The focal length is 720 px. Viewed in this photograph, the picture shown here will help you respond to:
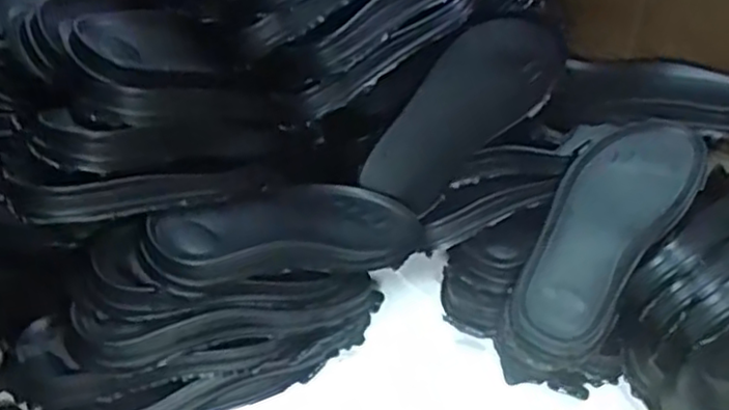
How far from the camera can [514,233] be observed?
22.79 inches

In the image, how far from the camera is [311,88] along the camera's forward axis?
1.654ft

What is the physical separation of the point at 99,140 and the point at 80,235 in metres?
0.082

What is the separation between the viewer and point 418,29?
0.523 metres

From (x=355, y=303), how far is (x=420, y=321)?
0.073 m

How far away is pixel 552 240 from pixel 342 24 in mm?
213

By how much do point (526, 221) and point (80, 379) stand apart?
0.346m

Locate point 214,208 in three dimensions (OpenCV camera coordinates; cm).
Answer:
(-10.1, 0.2, 48.9)

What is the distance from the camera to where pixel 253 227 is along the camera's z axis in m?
0.500

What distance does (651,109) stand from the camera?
575 millimetres

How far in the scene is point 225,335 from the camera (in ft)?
1.536

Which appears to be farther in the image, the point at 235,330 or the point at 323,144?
the point at 323,144

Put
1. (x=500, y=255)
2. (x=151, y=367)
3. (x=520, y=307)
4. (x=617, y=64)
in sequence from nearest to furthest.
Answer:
1. (x=151, y=367)
2. (x=520, y=307)
3. (x=500, y=255)
4. (x=617, y=64)

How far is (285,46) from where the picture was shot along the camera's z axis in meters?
0.509

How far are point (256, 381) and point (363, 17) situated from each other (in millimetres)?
260

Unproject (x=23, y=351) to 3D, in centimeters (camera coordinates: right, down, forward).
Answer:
(-20.6, 8.8, 44.0)

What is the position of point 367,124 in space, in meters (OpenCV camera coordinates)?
(0.003, -0.066, 0.591)

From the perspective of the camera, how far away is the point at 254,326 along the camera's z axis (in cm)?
47.7

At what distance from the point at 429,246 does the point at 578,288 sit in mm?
116

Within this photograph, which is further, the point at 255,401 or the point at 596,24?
the point at 596,24

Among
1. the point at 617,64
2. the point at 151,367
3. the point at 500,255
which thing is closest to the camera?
the point at 151,367

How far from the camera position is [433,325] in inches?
22.04

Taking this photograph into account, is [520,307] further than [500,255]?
No
